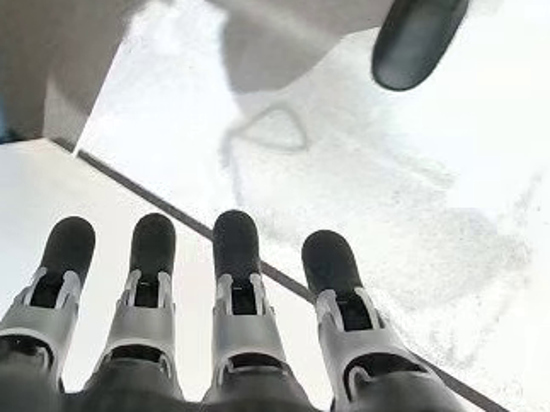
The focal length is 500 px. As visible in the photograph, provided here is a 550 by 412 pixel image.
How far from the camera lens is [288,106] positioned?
1.972 ft

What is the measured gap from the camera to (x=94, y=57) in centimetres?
61.3

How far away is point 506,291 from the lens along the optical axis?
2.015ft

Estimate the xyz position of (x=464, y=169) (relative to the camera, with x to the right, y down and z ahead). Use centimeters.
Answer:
(18.9, -3.6, 59.4)

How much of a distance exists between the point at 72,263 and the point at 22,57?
2.022ft

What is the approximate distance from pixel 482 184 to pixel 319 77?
0.20m

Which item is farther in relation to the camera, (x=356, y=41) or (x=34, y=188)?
(x=356, y=41)

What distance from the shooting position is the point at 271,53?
0.59m

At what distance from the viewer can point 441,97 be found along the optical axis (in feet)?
1.91

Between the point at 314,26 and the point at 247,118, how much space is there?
4.58 inches

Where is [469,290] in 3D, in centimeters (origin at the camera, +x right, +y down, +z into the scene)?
(20.5, 9.4, 61.8)

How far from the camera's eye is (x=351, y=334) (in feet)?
0.33

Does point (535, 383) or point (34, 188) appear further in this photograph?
point (535, 383)

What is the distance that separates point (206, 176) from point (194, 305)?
23.8 centimetres

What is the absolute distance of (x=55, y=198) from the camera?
1.437ft

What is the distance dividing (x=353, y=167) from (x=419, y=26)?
0.496ft

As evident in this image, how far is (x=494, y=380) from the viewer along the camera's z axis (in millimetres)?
629

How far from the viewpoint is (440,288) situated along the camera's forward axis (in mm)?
620

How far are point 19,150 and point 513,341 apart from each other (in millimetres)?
566

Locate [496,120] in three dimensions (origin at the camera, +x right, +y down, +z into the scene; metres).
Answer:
(0.212, -0.084, 0.580)

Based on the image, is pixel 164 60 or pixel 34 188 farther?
pixel 164 60
